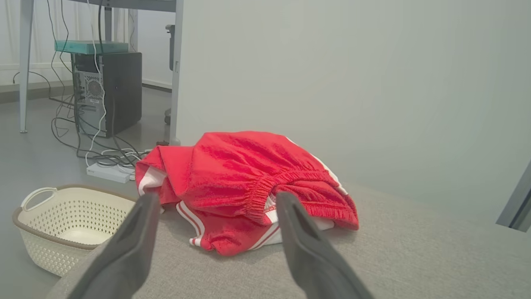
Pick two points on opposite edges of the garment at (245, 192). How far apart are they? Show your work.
Actual size ≈ 14.6 cm
Edge pixels: (233, 132), (257, 249)
Apparent size = √((257 - 233)² + (249 - 132)²) = 119 px
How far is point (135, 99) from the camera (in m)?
1.831
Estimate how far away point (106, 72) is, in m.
1.402
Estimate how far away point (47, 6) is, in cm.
188.5
